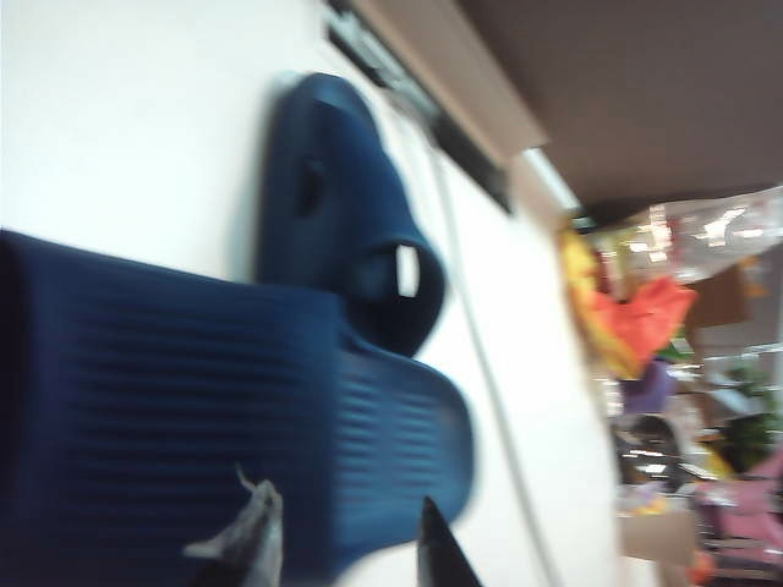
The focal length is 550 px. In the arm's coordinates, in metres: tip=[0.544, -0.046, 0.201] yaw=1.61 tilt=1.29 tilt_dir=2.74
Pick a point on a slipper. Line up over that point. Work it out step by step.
Slipper: pixel (338, 223)
Spot straight below the gripper: (52, 545)
Gap right in the picture ≈ 0.083 m
Gap up in the picture ≈ 0.157 m
Picture right, in the arm's axes = (cos(yaw), sin(yaw)) = (cos(1.61), sin(1.61)) = (-0.039, 0.999)
Picture up, in the arm's axes = (-sin(yaw), cos(yaw)) = (-0.999, -0.039)
Move = gap right × picture right + gap up × picture up = 0.083 × (-0.039, 0.999) + 0.157 × (-0.999, -0.039) = (-0.160, 0.077) m
Target = tip + move = (0.544, -0.046) + (-0.160, 0.077) = (0.384, 0.031) m
Length of the move = √((-0.160)² + 0.077²) = 0.178 m
Already lined up (within 0.02 m)? 0.178 ≥ 0.02, so no
